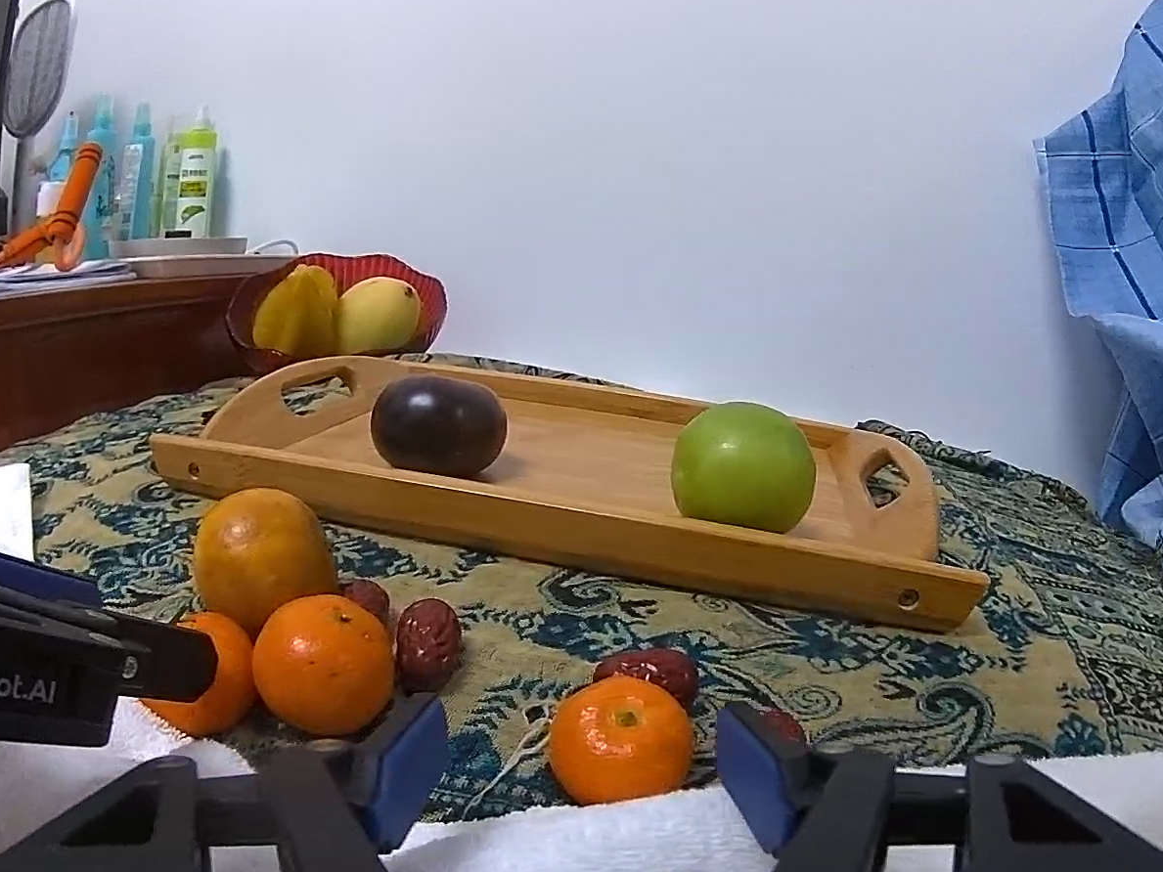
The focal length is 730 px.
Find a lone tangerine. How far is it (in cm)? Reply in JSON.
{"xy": [619, 740], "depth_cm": 17.4}
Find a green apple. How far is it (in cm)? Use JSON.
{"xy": [744, 466], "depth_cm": 28.1}
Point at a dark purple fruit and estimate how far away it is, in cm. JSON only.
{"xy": [438, 427], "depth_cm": 32.7}
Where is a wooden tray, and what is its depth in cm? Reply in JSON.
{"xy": [593, 538], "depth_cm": 28.4}
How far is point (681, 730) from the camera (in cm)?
18.0
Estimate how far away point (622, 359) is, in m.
0.83
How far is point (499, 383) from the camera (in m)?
0.53
